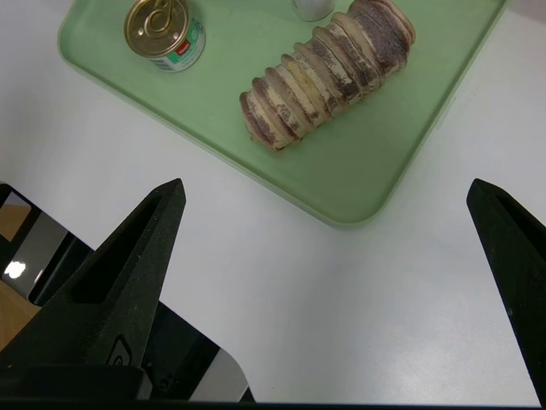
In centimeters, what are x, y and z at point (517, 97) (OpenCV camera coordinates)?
(19.4, -8.6, 28.2)

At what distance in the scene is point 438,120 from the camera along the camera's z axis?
0.296m

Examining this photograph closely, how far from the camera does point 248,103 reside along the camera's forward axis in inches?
11.88

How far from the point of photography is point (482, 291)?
0.895 feet

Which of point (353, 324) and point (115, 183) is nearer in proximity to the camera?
point (353, 324)

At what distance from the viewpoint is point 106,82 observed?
0.387 m

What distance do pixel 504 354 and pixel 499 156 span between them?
0.494 feet

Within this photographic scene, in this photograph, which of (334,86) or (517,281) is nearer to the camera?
(517,281)

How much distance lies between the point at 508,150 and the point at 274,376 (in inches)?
10.36

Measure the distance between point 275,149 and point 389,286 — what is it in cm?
14.5

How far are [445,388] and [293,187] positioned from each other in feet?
0.651

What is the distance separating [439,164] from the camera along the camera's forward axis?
292 millimetres

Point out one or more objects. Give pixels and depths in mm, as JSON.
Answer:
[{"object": "roll", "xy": [324, 68], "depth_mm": 281}, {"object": "can", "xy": [162, 31], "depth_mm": 335}]

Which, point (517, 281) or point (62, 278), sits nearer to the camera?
point (517, 281)

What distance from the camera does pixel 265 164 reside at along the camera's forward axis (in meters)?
0.330

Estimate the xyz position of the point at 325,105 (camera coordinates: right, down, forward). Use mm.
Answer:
(42, -78, 289)

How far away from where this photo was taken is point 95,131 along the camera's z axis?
1.266 ft

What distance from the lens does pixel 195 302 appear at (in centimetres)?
33.5
